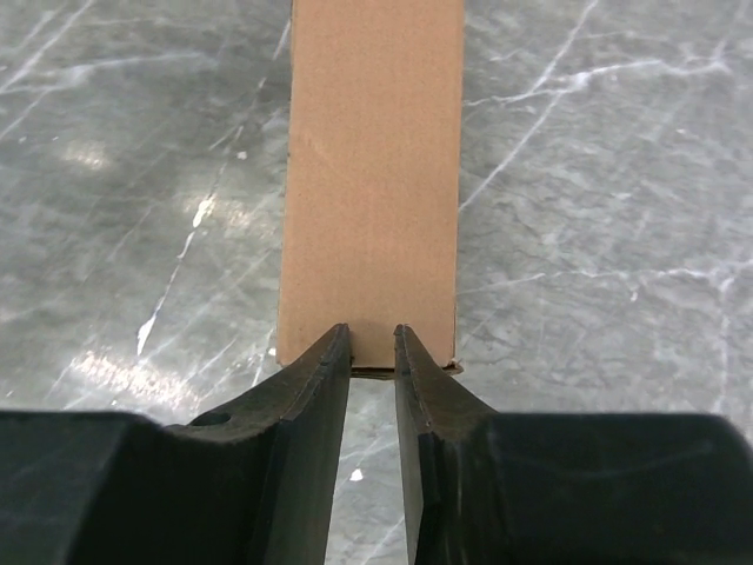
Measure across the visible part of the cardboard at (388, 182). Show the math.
True size ≈ 6.0 cm
Edge pixels: (287, 180), (457, 185)
Size in the image = √((457 - 287)² + (185 - 180)²) = 170 px
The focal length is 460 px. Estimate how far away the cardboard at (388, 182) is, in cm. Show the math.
Depth = focal length · true size / size in the image = 460 · 6.0 / 170 = 16.2 cm
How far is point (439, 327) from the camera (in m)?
0.159
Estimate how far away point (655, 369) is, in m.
0.380
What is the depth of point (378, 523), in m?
0.333
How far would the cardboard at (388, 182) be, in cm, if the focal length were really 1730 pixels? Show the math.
Depth = focal length · true size / size in the image = 1730 · 6.0 / 170 = 61.1 cm
